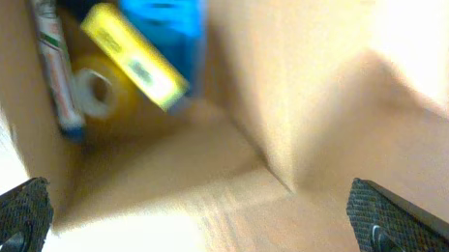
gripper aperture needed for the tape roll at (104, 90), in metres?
approx. 0.040 m
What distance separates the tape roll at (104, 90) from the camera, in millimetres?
approx. 230 mm
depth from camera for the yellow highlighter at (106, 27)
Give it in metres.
approx. 0.208 m
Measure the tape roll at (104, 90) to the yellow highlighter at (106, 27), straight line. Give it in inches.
approx. 1.9 in
